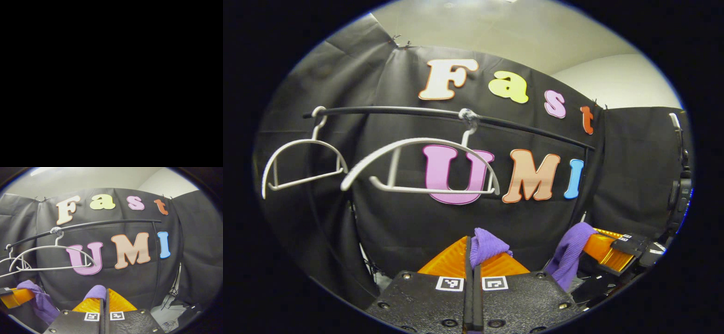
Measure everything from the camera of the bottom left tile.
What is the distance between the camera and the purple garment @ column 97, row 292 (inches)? about 4.3 in
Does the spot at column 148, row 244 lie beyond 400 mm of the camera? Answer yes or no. yes
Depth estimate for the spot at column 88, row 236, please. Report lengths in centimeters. about 65.1 cm
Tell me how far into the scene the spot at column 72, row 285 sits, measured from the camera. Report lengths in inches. about 24.3 in
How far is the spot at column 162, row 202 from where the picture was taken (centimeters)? about 79.1 cm
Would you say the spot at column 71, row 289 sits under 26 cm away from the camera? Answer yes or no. no
